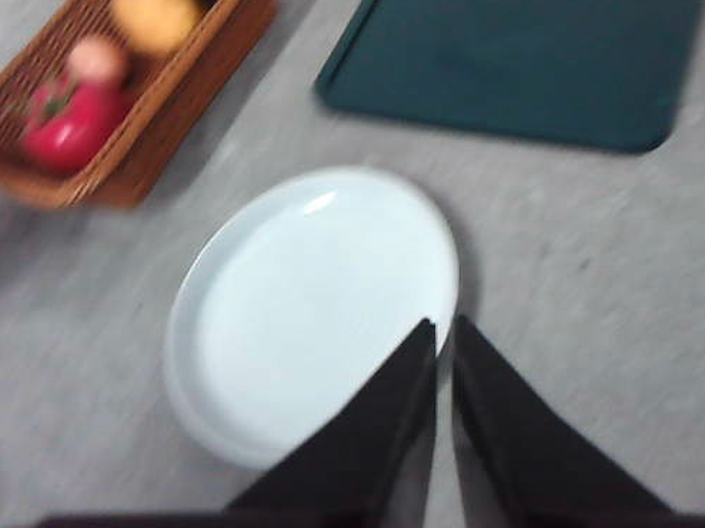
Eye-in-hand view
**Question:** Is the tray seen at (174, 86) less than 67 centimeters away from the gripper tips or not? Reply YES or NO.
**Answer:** YES

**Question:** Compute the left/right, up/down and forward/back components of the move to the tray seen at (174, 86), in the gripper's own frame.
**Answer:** left 19.6 centimeters, then down 3.3 centimeters, then forward 36.7 centimeters

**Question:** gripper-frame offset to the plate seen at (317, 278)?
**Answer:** left 7.8 centimeters, then down 13.1 centimeters, then forward 25.3 centimeters

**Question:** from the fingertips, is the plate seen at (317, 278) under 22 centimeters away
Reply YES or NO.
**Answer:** NO

